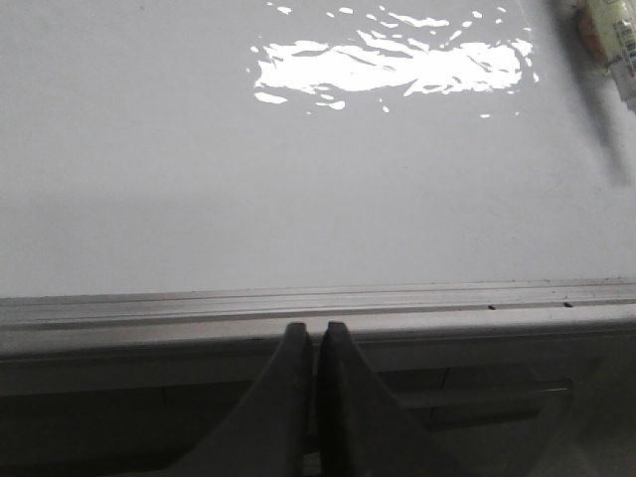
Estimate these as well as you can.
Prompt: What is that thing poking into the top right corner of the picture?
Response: A partly visible object with pale, yellowish and brownish parts

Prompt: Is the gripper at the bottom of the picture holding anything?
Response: No, nothing visible

Prompt: What's the depth to the point at (612, 40), in millimetres? Leave out the unit.
Response: 214

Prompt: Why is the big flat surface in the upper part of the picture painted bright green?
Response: It isn't green; it's whitish-grey

Prompt: Determine whether the spot at pixel (161, 127) or the spot at pixel (78, 347) is closer to the camera.
Response: spot at pixel (78, 347)

Prompt: Please report the distance between the lens and the spot at pixel (580, 202). Give it in millimetres. Leave out the unit.
Response: 213

